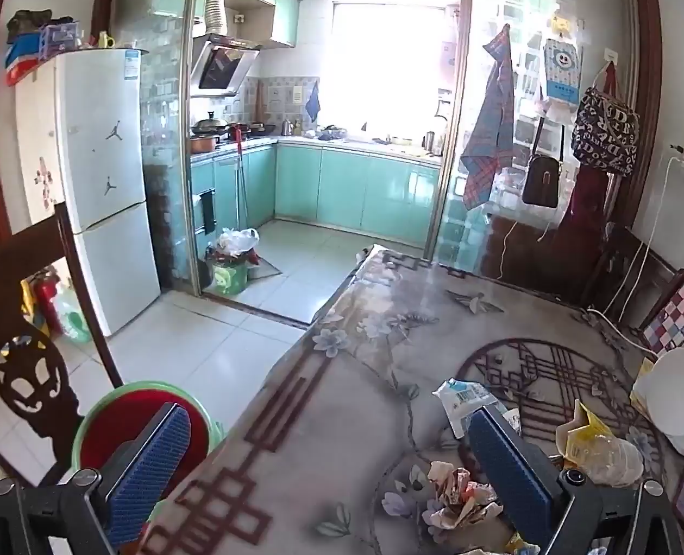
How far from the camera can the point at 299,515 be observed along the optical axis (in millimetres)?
266

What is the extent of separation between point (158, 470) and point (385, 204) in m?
2.781

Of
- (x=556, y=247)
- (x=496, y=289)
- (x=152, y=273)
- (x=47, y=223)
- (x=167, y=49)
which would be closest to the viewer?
(x=47, y=223)

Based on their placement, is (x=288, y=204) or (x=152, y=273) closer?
(x=152, y=273)

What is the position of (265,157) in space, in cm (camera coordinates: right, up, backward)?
(-62.8, 102.2, -264.2)

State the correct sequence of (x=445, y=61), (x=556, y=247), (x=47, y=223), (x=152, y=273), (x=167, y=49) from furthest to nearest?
(x=445, y=61)
(x=152, y=273)
(x=167, y=49)
(x=556, y=247)
(x=47, y=223)

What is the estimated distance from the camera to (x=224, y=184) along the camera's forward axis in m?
2.167

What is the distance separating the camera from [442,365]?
1.586ft

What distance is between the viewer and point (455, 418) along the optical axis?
371 millimetres

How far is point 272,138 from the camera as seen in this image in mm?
2723

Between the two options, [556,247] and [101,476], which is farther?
[556,247]

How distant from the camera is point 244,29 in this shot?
2.351 meters

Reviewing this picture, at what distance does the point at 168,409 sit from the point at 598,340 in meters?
0.814

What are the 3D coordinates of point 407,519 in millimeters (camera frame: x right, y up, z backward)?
(70, -244, -269)

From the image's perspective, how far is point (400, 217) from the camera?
275.9cm

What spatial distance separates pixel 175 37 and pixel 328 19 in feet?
6.527

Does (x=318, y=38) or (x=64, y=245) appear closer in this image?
(x=64, y=245)

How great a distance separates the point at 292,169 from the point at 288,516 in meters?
2.845

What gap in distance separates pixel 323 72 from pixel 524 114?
96.62 inches

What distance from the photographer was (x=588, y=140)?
790mm

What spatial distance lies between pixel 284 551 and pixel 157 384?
35.5cm

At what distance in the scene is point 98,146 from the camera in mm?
1114

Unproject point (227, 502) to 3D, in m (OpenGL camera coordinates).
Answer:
(-0.113, -0.224, -0.264)
